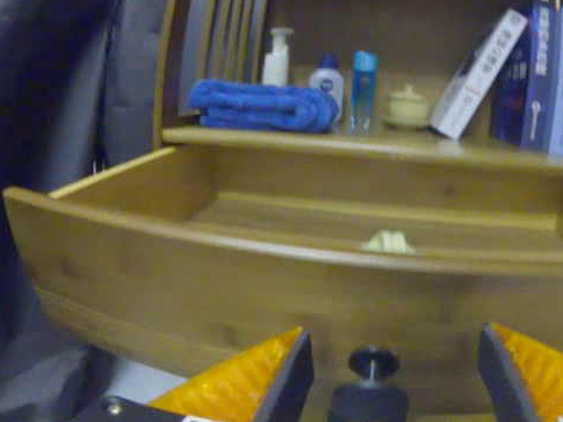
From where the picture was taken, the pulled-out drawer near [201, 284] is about 187 millimeters away.
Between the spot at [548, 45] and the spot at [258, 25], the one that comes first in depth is the spot at [548, 45].
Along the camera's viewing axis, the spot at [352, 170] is 493 millimeters out.
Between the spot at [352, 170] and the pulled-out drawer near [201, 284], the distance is 349 millimeters.
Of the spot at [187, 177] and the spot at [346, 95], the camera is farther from the spot at [346, 95].
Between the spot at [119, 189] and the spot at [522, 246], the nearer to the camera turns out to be the spot at [119, 189].
